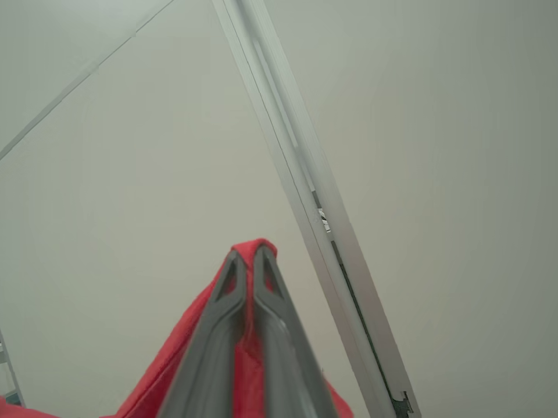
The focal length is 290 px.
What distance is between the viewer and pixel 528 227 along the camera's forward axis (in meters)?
0.366

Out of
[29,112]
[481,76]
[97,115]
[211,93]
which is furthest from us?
[29,112]

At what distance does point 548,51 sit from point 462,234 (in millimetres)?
226

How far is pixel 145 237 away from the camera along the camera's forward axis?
49.2 centimetres

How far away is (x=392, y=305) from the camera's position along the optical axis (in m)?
0.420

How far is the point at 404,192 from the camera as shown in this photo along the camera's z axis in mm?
407

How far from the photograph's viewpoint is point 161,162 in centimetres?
47.3

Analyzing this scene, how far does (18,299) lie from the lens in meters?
0.593

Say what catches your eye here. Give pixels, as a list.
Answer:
- garment (178,360)

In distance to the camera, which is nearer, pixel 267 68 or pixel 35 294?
pixel 267 68

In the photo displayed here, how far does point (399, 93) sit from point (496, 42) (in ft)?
0.379

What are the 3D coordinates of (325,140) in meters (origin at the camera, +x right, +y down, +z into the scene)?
(0.063, -0.096, 0.424)

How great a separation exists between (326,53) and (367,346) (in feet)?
1.389

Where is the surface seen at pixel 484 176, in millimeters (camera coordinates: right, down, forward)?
(253, -40, 383)

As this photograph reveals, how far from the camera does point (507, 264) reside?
0.373 metres

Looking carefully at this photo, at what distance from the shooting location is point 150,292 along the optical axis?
1.627 feet

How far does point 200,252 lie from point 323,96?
30.4cm
